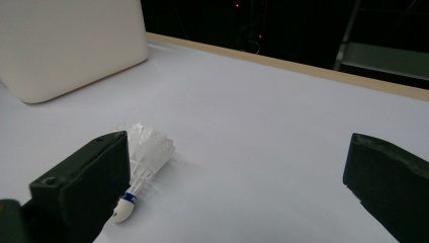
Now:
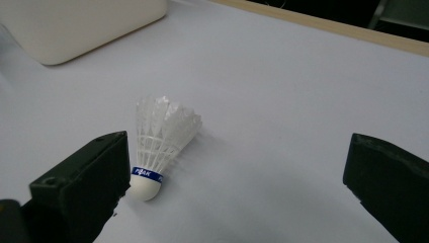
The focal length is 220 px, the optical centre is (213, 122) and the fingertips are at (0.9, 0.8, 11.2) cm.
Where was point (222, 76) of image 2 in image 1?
[195, 109]
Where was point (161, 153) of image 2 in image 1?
[135, 174]
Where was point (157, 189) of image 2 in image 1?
[130, 211]
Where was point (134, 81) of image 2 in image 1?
[113, 115]
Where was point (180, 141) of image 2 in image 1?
[153, 163]
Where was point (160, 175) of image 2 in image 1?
[133, 196]
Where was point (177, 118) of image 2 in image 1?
[150, 142]
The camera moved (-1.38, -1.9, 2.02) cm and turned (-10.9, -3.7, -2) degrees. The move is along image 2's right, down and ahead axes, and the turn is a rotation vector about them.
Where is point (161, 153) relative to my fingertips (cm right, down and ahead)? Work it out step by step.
Match in image 1: (135, 174)
Lens distortion: small
Corrected for the turn = (135, 174) rotated by (10.9, 3.7, 2) degrees = (151, 128)
Shift in y = 128 − 153 = -25 px
Pixels from centre = 128 − 122 = 6 px
Depth = (focal length × move down − pixels from centre × move ahead) ÷ shift = (220 × (-1.9) − 6 × 2.02) ÷ (-25) = (-418 − 12.12) ÷ (-25) = -430.12 ÷ (-25) = 17.2 cm
Right of the camera = (x − centre x) × depth ÷ focal length = (161 − 213) × 17.2 ÷ 220 = -4.1 cm
Down from the camera = (y − centre y) × depth ÷ focal length = (153 − 122) × 17.2 ÷ 220 = 2.4 cm
From the fingertips = (right, down, depth) − fingertips = (-4.1, 2.4, 17.2) − (0.9, 0.8, 11.2) = (-5.0, 1.6, 6.0) cm
Between the fingers? no
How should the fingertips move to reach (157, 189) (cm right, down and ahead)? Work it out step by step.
Match in image 1: (130, 211)
Lens distortion: small
Corrected for the turn = (130, 211) rotated by (10.9, 3.7, 2) degrees = (148, 161)
Shift in y = 161 − 189 = -28 px
Pixels from centre = 161 − 122 = 39 px
Depth = (focal length × move down − pixels from centre × move ahead) ÷ shift = (220 × (-1.9) − 39 × 2.02) ÷ (-28) = (-418 − 78.78) ÷ (-28) = -496.78 ÷ (-28) = 17.7 cm
Right of the camera = (x − centre x) × depth ÷ focal length = (157 − 213) × 17.7 ÷ 220 = -4.5 cm
Down from the camera = (y − centre y) × depth ÷ focal length = (189 − 122) × 17.7 ÷ 220 = 5.4 cm
From the fingertips = (right, down, depth) − fingertips = (-4.5, 5.4, 17.7) − (0.9, 0.8, 11.2) = (-5.4, 4.6, 6.5) cm
Between the fingers? no
